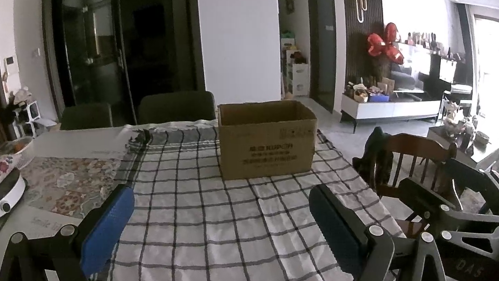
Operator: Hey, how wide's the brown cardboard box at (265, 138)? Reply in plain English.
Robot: Width-wise, the brown cardboard box at (265, 138) comes in at 22.7 cm.
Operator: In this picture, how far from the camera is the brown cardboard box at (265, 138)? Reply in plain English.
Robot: The range from the camera to the brown cardboard box at (265, 138) is 47.4 cm.
